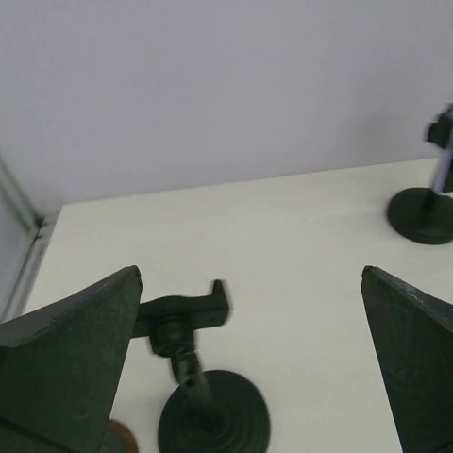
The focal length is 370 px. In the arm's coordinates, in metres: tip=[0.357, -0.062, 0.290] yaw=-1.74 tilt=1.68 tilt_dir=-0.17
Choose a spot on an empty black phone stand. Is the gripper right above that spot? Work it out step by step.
Empty black phone stand: pixel (203, 396)
Where the gripper would land: below the picture
Offset right in the picture ≈ -0.052 m
Offset up in the picture ≈ 0.023 m
Picture right, in the arm's axes = (cos(yaw), sin(yaw)) = (cos(-1.74), sin(-1.74)) = (-0.168, -0.986)
Picture up, in the arm's axes = (-sin(yaw), cos(yaw)) = (0.986, -0.168)
Move = offset right × picture right + offset up × picture up = -0.052 × (-0.168, -0.986) + 0.023 × (0.986, -0.168) = (0.031, 0.047) m
Goal = tip + move = (0.357, -0.062) + (0.031, 0.047) = (0.388, -0.015) m
Distance to move = √(0.031² + 0.047²) = 0.056 m
Lined up (within 0.02 m)? 0.056 ≥ 0.02, so no
